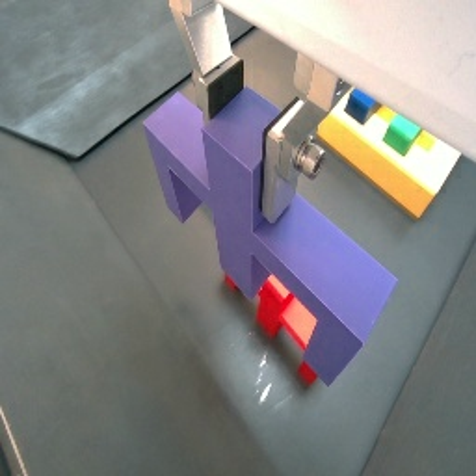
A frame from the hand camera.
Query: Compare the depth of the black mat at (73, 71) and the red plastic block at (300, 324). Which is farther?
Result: The black mat
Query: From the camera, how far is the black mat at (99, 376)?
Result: 27.6 cm
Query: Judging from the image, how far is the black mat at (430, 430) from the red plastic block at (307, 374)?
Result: 13.1 cm
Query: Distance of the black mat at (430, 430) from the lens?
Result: 30.6 cm
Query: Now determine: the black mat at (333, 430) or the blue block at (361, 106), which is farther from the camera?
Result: The blue block
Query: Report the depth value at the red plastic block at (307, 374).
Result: 35.0 cm
